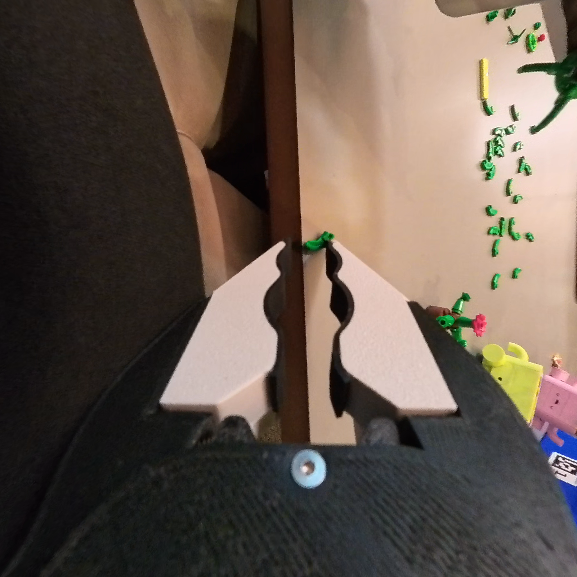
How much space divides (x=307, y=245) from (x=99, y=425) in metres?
0.106

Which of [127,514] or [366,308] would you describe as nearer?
[127,514]

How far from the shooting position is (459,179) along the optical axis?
0.728ft

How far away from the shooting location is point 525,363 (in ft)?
0.760

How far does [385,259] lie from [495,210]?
0.160 metres

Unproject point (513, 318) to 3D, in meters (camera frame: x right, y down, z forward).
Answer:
(0.244, 0.032, 0.299)

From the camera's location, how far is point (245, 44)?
0.180 metres

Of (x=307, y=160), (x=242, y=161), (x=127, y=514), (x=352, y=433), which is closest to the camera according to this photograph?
(x=127, y=514)

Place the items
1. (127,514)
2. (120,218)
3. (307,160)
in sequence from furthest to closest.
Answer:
(307,160) → (120,218) → (127,514)

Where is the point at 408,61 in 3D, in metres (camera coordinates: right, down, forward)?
(0.082, -0.153, 0.179)

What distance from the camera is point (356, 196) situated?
16.5 cm

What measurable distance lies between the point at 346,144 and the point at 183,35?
0.326 feet

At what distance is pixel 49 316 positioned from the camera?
0.069 metres

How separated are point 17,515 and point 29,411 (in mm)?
21

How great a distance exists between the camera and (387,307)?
0.090 metres

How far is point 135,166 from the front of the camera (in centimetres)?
8.0

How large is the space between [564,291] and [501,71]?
325 mm

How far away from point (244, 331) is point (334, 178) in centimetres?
10.9

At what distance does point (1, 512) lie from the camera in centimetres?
6.9

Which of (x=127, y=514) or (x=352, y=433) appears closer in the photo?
(x=127, y=514)

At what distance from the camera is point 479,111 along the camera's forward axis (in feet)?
0.759

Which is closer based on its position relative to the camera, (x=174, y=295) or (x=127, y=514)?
(x=127, y=514)

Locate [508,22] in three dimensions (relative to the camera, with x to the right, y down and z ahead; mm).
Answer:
(213, -257, 246)
